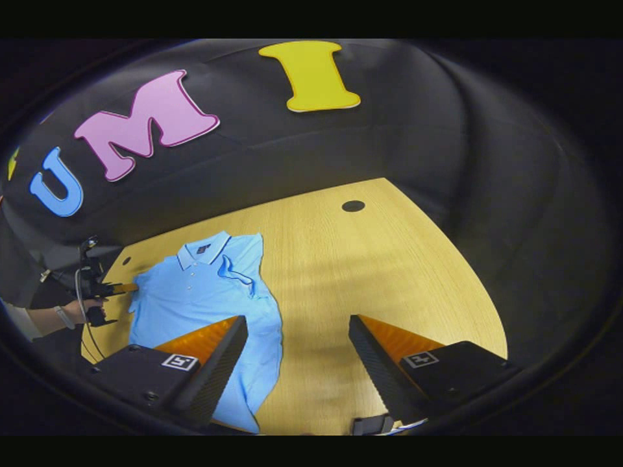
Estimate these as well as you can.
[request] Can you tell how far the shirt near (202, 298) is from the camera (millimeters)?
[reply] ~336 millimeters
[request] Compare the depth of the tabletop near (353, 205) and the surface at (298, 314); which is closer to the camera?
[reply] the surface at (298, 314)
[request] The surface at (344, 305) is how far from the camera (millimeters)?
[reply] ~292 millimeters
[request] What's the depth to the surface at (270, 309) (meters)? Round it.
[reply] ~0.30 meters
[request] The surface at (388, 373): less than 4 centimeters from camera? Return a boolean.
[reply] false
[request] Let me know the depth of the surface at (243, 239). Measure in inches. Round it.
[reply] ~18 inches
